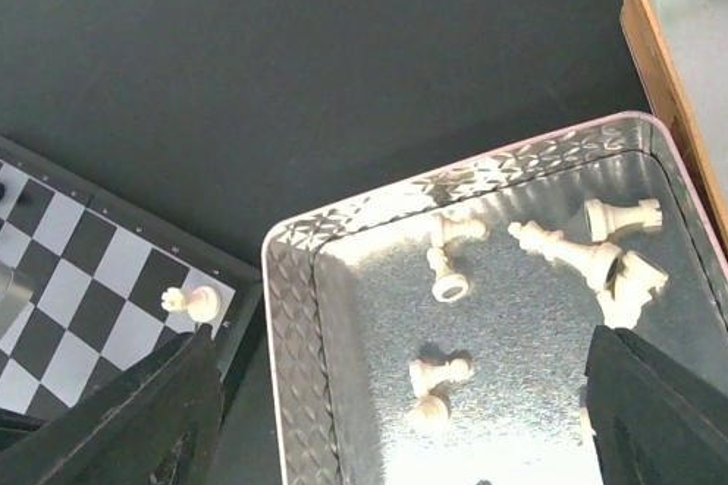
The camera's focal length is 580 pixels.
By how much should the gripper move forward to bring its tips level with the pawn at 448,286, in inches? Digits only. 5.2
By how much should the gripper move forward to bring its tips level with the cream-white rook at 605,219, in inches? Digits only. 5.0
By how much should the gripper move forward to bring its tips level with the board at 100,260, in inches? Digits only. 7.8
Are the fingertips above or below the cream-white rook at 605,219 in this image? below
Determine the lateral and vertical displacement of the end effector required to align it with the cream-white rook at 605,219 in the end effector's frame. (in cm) right 8.3, down 4.9
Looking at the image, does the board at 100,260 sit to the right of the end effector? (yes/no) no
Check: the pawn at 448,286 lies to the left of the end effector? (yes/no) no
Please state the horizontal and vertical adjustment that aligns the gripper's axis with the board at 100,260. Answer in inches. left 6.8, down 4.9
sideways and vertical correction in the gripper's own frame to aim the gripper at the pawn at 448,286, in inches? right 0.9, down 3.4
